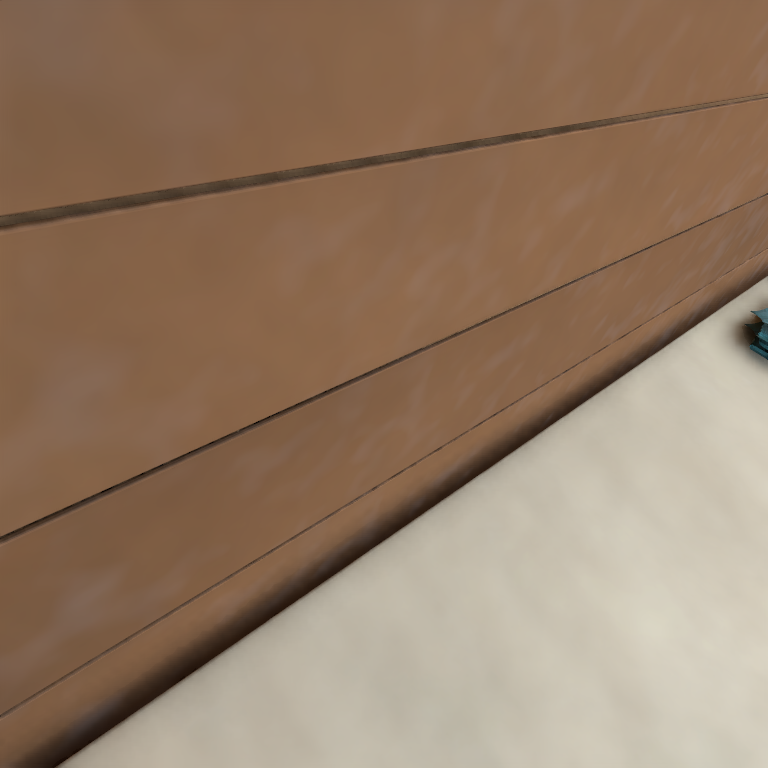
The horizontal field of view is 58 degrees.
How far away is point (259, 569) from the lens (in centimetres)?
48.3

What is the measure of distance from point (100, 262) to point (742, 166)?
0.723 m

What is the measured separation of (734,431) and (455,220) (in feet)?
2.023

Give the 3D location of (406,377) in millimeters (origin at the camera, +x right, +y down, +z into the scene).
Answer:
(15, -4, 463)

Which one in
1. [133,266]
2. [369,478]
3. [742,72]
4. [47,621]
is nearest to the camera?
[133,266]

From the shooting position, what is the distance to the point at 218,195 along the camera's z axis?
0.831 ft

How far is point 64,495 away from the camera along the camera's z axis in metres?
0.293

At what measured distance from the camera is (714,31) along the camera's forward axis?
1.565 feet

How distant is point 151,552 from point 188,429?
0.284 feet

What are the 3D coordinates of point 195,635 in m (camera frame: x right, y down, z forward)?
(-0.129, 0.172, 0.474)

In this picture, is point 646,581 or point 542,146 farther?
point 646,581

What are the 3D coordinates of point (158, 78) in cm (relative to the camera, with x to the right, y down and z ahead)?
(-6.8, -9.2, 20.9)

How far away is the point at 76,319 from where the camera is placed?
0.242 metres

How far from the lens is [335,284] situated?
340 mm

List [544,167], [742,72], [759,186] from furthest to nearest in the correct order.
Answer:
1. [759,186]
2. [742,72]
3. [544,167]

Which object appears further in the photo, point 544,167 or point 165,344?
point 544,167

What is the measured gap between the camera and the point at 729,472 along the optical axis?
77.8 centimetres

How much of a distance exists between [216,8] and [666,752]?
547mm

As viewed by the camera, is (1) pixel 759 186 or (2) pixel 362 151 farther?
(1) pixel 759 186

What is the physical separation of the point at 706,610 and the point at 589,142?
0.425m

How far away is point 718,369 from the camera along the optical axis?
3.102 feet

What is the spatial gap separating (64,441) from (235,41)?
16.2cm

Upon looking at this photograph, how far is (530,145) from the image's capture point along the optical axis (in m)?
0.393
